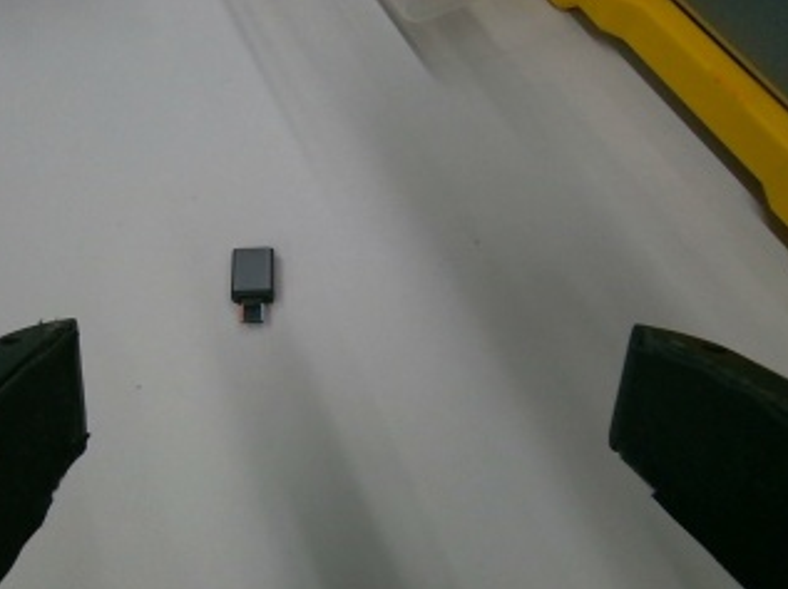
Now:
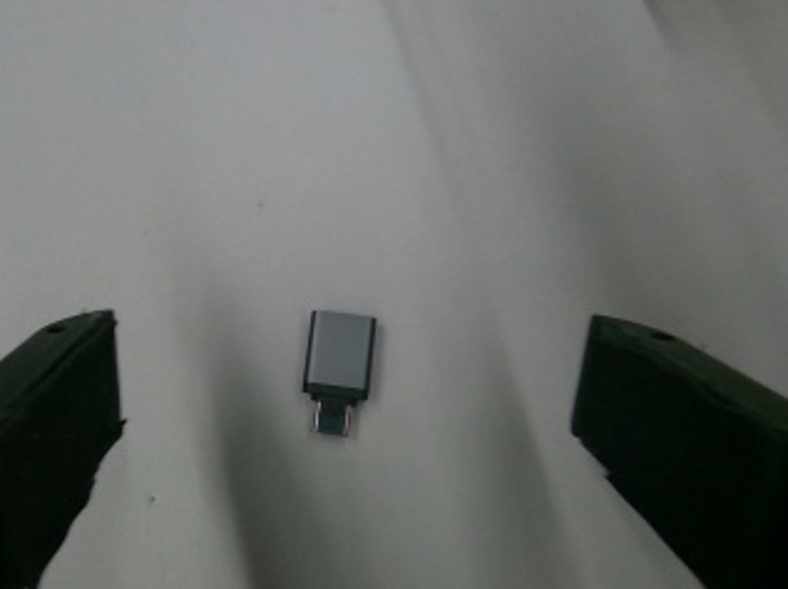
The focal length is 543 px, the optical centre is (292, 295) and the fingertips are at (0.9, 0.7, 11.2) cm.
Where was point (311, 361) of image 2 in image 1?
[235, 279]
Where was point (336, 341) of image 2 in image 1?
[250, 265]
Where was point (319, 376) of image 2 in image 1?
[240, 286]
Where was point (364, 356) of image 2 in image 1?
[268, 271]
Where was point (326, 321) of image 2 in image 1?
[242, 254]
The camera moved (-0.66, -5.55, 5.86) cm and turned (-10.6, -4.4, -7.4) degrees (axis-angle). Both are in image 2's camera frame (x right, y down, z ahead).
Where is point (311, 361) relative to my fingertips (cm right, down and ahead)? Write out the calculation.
Match in image 1: (235, 279)
Lens distortion: small
Corrected for the turn = (235, 279) rotated by (10.6, 4.4, 7.4) degrees = (285, 173)
Shift in y = 173 - 361 = -188 px
Pixels from centre = 173 - 295 = -122 px
Depth = (focal length * move down - pixels from centre * move ahead) / shift = (543 * (-5.55) - (-122) * 5.86) / (-188) = (-3013.65 - (-714.92)) / (-188) = -2298.73 / (-188) = 12.2 cm
Right of the camera = (x - centre x) * depth / focal length = (311 - 292) * 12.2 / 543 = 0.4 cm
Down from the camera = (y - centre y) * depth / focal length = (361 - 295) * 12.2 / 543 = 1.5 cm
From the fingertips = (right, down, depth) - fingertips = (0.4, 1.5, 12.2) - (0.9, 0.7, 11.2) = (-0.5, 0.8, 1.0) cm
Between the fingers? maybe
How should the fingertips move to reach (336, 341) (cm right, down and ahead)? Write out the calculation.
Match in image 1: (250, 265)
Lens distortion: small
Corrected for the turn = (250, 265) rotated by (10.6, 4.4, 7.4) degrees = (302, 160)
Shift in y = 160 - 341 = -181 px
Pixels from centre = 160 - 295 = -135 px
Depth = (focal length * move down - pixels from centre * move ahead) / shift = (543 * (-5.55) - (-135) * 5.86) / (-181) = (-3013.65 - (-791.1)) / (-181) = -2222.55 / (-181) = 12.3 cm
Right of the camera = (x - centre x) * depth / focal length = (336 - 292) * 12.3 / 543 = 1.0 cm
Down from the camera = (y - centre y) * depth / focal length = (341 - 295) * 12.3 / 543 = 1.0 cm
From the fingertips = (right, down, depth) - fingertips = (1.0, 1.0, 12.3) - (0.9, 0.7, 11.2) = (0.1, 0.3, 1.1) cm
Between the fingers? maybe
